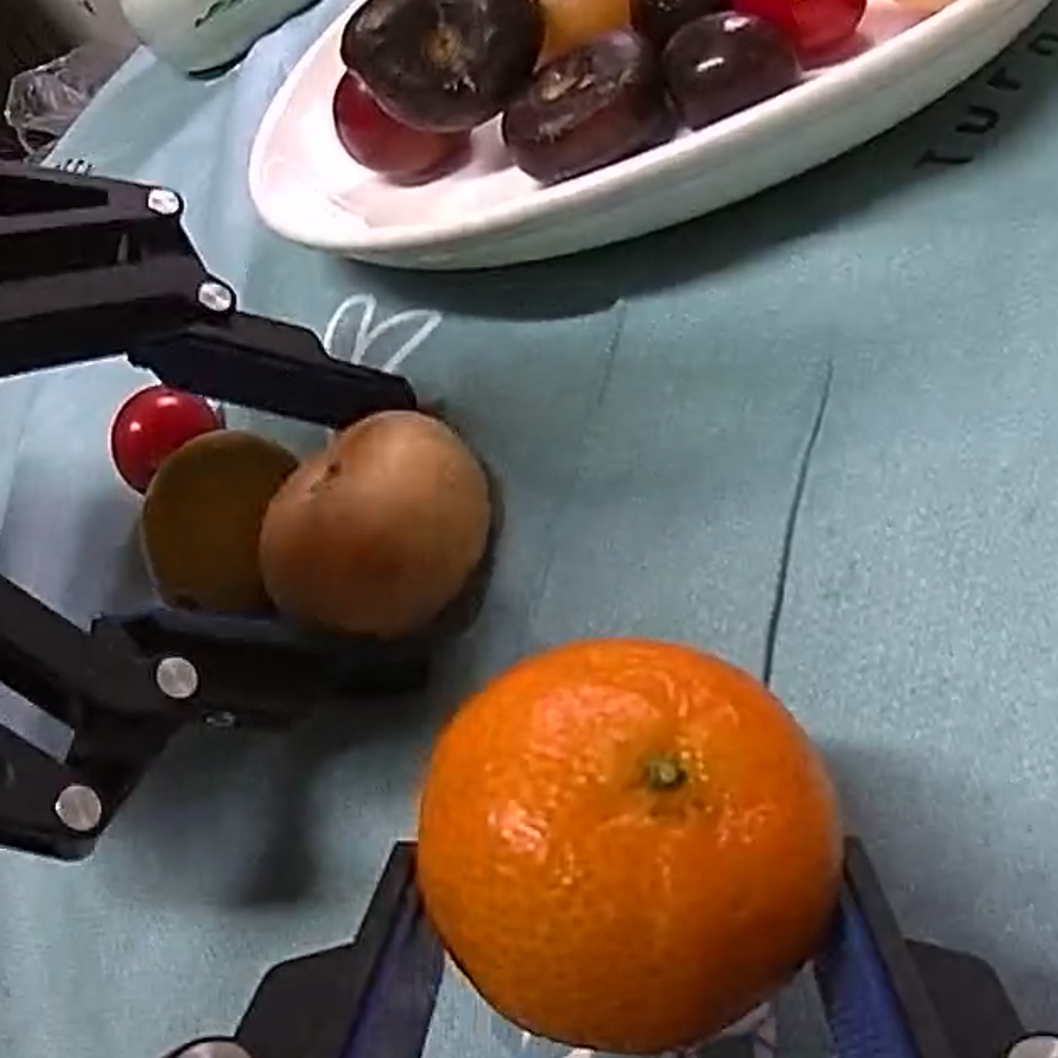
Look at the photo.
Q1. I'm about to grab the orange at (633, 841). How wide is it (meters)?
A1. Approximately 0.042m.

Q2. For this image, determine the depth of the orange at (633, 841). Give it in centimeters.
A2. Roughly 9.2cm.

